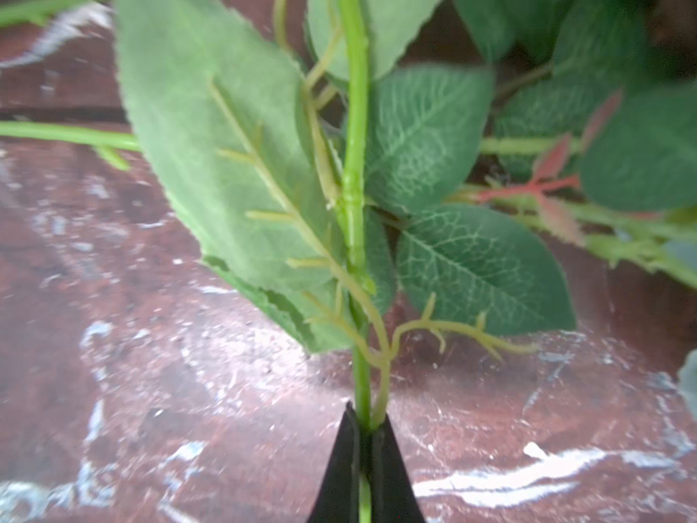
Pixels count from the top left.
How distant is point (x=50, y=341) from point (x=54, y=446)?
(A) 9.6 centimetres
(B) 5.0 centimetres
(C) 35.5 centimetres
(D) 18.5 centimetres
B
Guess how far point (x=54, y=446) is from the lens.
(A) 14.7 centimetres
(B) 6.8 centimetres
A
Which is nearer to us in this shot, point (x=672, y=40) or point (x=50, y=341)?
(A) point (x=672, y=40)
(B) point (x=50, y=341)
A
Work out whether point (x=459, y=458) or point (x=501, y=29) is the more distant one.
(A) point (x=501, y=29)
(B) point (x=459, y=458)
B
Depth estimate for point (x=156, y=342), please.
(A) 13.1 centimetres
(B) 6.1 centimetres
(C) 2.8 centimetres
(D) 28.4 centimetres
A
If I drew a straight line from point (x=459, y=458) to point (x=156, y=342), how long would it be?
(A) 7.4 centimetres
(B) 48.3 centimetres
(C) 13.8 centimetres
(D) 25.9 centimetres
C
